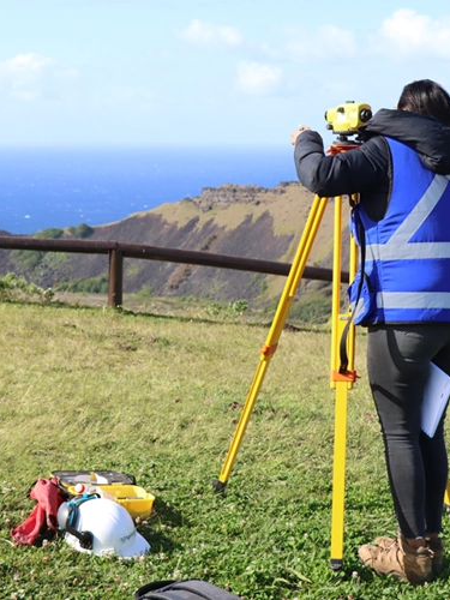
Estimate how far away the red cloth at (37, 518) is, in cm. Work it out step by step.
Edge pixels: (55, 479), (28, 545)
Real size ≈ 37.3 cm
Size in the image = √((55 − 28)² + (545 − 479)²) = 71 px
Focal length ≈ 890 px
Distance = focal length × real size ÷ size in the image = 890 × 37.3 ÷ 71 = 467.6 cm
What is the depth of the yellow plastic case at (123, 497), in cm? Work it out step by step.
Edge pixels: (98, 485), (145, 519)
Real size ≈ 32.2 cm
Size in the image = √((145 − 98)² + (519 − 485)²) = 58 px
Distance = focal length × real size ÷ size in the image = 890 × 32.2 ÷ 58 = 494.1 cm
